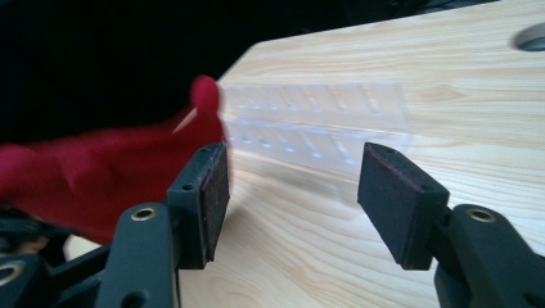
[request] Pick the farther one: the point at 346,104 or the point at 167,81.
[reply] In this photo, of the point at 346,104 and the point at 167,81, the more distant one is the point at 167,81.
[request] Quick check: how far is the point at 154,32 from the point at 540,159, in millimeters?
[reply] The estimated distance from the point at 540,159 to the point at 154,32 is 904 mm.
[request] depth from camera for the point at 476,126
[millimeters]
[reply] The distance from the camera to the point at 476,126 is 249 mm.
[request] Which one is closer up, the point at 540,159 or the point at 154,32?
[reply] The nearer to the camera, of the point at 540,159 and the point at 154,32, is the point at 540,159.
[request] How far is the point at 324,261 away from the point at 188,205, in millimeters?
[reply] The distance of the point at 324,261 from the point at 188,205 is about 194 mm.
